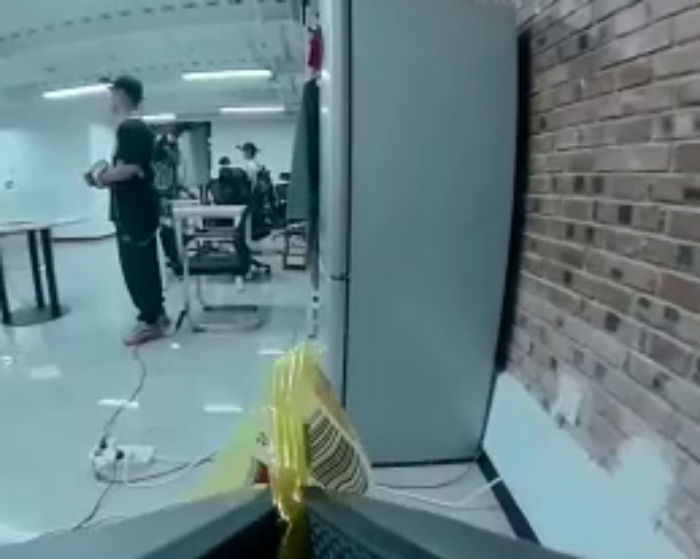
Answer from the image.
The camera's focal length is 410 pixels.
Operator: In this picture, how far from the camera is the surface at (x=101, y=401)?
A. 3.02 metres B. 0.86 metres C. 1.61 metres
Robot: C
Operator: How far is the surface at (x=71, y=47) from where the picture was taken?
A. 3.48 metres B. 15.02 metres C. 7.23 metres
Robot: A
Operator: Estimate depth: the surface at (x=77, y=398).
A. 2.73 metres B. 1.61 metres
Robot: B
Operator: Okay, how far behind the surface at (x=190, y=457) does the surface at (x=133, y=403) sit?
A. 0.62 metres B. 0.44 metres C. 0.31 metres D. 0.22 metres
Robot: C
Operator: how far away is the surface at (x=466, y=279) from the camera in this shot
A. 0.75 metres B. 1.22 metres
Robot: B
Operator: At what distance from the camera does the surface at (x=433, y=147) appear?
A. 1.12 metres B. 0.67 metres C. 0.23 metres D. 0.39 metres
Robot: A
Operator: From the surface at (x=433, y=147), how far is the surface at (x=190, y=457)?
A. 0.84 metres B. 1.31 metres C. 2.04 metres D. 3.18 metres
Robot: B
